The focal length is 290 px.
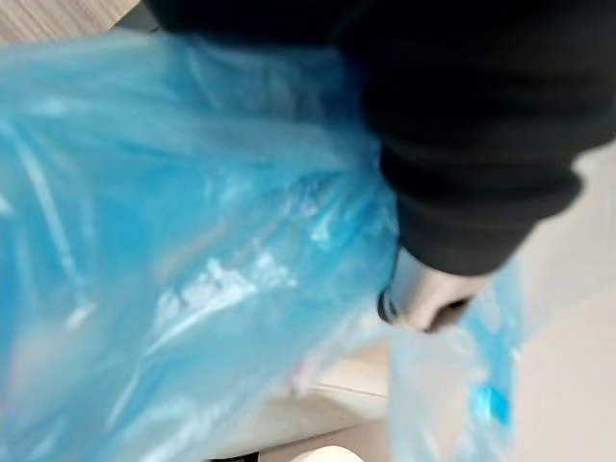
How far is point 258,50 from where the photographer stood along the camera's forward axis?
10.8 centimetres

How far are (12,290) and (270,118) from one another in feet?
0.33

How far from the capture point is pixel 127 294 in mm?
113

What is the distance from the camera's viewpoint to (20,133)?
80 mm

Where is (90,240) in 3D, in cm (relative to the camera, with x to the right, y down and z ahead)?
(-7.6, 0.0, 9.8)

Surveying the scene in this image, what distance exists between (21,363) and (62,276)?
0.04 metres

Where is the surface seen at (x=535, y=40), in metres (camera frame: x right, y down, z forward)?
(0.084, -0.076, 0.111)

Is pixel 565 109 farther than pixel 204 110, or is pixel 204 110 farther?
pixel 565 109

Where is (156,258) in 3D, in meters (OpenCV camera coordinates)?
(-0.062, 0.008, 0.112)

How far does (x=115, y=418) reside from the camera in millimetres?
129

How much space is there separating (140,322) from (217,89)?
3.87 inches

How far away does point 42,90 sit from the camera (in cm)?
11.0

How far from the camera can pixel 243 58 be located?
0.10 metres

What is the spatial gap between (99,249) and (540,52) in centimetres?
18.1

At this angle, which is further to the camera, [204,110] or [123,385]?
[123,385]

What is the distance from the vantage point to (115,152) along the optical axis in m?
0.09

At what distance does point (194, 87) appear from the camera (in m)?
0.09

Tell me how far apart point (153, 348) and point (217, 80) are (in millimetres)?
114

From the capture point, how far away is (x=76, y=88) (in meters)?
0.10

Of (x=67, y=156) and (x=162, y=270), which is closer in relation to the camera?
(x=67, y=156)

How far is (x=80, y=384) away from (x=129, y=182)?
0.09m
